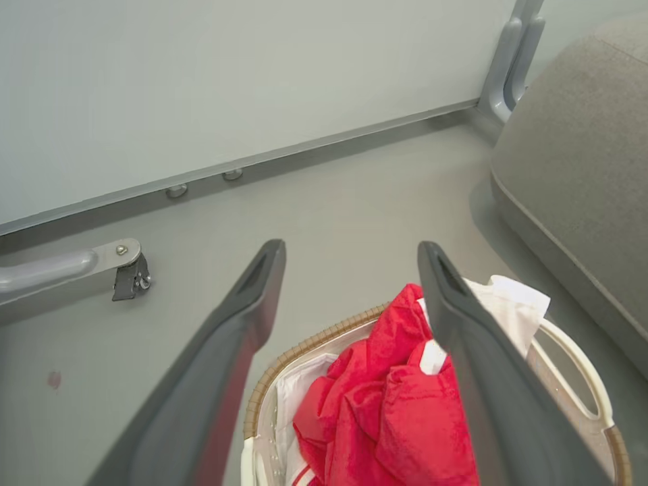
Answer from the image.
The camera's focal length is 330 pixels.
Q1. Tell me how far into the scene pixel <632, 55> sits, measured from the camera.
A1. Approximately 11.8 inches.

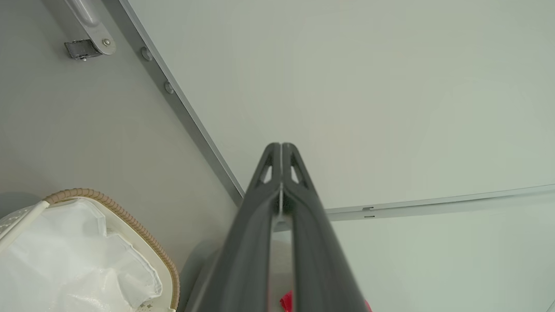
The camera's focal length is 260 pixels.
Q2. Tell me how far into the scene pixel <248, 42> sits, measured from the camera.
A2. Approximately 21.7 inches.

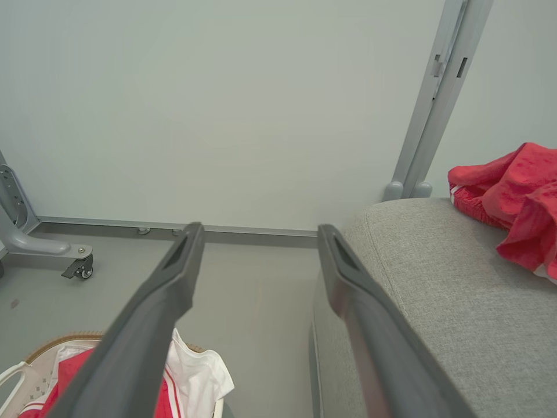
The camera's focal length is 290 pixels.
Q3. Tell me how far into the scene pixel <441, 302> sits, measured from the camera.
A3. Approximately 10.5 inches.

